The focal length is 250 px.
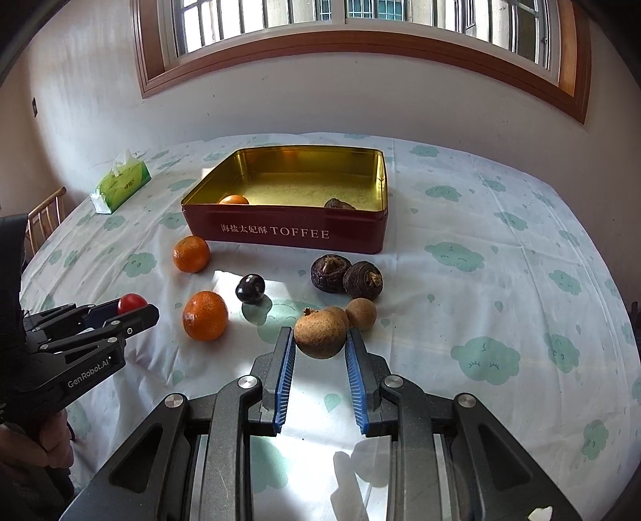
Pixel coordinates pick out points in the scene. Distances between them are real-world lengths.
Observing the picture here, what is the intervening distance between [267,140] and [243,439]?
1.969 ft

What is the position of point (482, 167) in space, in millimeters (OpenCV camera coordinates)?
(352, -227, 413)

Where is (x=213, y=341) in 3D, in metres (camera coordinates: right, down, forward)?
(-0.089, 0.058, 0.189)

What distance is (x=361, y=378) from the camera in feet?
0.259

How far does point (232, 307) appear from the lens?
213 mm

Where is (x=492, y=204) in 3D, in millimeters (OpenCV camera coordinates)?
(281, -110, 318)

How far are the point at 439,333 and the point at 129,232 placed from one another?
1.449 feet

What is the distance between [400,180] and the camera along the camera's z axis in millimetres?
358

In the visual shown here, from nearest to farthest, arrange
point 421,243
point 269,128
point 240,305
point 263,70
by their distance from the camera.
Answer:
point 240,305
point 421,243
point 263,70
point 269,128

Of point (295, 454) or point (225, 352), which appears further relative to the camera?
point (225, 352)

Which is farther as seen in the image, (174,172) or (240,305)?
(174,172)

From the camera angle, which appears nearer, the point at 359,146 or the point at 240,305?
the point at 240,305

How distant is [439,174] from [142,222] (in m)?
0.518

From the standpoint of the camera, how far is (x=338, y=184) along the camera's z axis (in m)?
0.348

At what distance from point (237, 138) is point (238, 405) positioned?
66.1cm

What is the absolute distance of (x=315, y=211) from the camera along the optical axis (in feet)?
0.734

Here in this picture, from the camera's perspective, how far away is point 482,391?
0.146 m

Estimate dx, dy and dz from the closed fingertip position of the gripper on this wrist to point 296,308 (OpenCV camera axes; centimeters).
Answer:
(-2.1, -0.6, 8.1)

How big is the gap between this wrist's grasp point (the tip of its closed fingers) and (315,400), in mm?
60

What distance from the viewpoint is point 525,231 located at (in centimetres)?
27.3

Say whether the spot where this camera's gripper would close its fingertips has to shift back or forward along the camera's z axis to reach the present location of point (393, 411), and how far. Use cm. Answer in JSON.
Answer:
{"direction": "back", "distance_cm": 6.4}

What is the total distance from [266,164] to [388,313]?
12.32 inches

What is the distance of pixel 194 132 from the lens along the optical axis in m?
0.718

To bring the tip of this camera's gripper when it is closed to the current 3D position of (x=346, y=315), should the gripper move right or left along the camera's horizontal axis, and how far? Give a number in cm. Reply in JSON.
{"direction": "right", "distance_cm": 2.0}

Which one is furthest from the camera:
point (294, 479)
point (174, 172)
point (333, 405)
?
point (174, 172)

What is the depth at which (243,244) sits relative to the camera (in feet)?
0.885

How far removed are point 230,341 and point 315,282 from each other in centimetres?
8.9
